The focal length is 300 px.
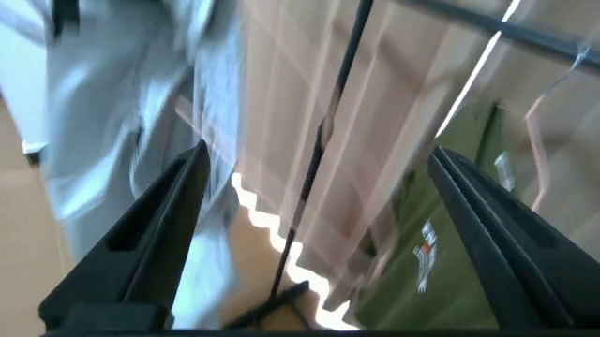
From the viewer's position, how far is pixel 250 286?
115.0 cm

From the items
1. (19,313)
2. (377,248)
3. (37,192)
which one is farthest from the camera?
(37,192)

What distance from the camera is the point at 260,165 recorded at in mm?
1133

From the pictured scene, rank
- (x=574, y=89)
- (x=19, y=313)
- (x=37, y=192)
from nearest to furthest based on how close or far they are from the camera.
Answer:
(x=574, y=89), (x=19, y=313), (x=37, y=192)

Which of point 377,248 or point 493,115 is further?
point 377,248

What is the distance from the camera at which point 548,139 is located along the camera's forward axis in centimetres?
46.5

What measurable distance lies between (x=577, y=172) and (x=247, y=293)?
3.355ft

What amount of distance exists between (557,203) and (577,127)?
0.12m

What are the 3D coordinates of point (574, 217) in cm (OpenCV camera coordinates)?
(43.7, 7.8, 47.2)

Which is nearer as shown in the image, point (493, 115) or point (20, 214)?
point (493, 115)

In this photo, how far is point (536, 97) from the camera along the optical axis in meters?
0.46

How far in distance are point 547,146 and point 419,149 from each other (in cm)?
22.6

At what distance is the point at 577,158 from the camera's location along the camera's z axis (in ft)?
1.45

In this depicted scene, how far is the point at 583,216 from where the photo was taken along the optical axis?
464 millimetres

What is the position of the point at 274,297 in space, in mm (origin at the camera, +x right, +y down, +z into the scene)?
(-86, 482, 1132)

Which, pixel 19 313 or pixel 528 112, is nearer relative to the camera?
pixel 528 112

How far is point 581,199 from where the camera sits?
0.46 meters

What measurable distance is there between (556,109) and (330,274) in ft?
2.88

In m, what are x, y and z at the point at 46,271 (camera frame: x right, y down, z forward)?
(-0.940, 0.389, 1.126)

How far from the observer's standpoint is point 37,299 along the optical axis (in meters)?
1.05

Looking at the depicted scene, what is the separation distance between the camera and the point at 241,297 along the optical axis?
1.12 meters

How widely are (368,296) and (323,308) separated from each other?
0.54 metres

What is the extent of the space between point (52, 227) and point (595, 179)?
1.69m
